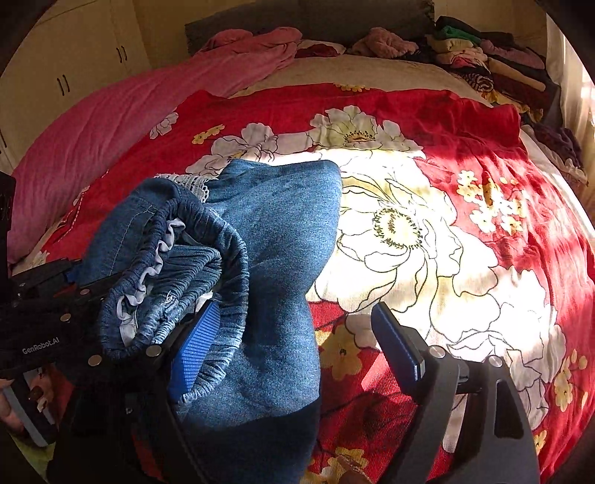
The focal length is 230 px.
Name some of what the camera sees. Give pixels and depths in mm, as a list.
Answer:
- red floral bedspread [464,123]: 260 mm

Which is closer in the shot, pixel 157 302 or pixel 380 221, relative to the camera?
pixel 157 302

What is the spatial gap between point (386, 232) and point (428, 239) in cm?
3.5

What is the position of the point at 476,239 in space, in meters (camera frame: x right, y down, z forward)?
(0.151, -0.004, 0.146)

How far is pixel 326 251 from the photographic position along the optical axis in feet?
0.420

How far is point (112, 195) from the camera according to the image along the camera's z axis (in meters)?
0.272

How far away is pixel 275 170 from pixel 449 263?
15.2 centimetres

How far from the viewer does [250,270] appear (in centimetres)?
12.5

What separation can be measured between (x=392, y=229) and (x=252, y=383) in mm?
140

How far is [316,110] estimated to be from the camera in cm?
29.1

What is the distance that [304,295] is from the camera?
11.5 centimetres

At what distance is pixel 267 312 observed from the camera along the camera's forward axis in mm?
110

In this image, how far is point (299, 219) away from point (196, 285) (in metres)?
0.071

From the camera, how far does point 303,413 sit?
0.277ft

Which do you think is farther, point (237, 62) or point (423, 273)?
point (237, 62)

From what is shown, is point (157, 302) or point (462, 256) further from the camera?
point (462, 256)

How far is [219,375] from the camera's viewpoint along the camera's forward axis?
0.093 m

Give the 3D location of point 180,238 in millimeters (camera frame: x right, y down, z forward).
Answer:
(-69, -4, 125)
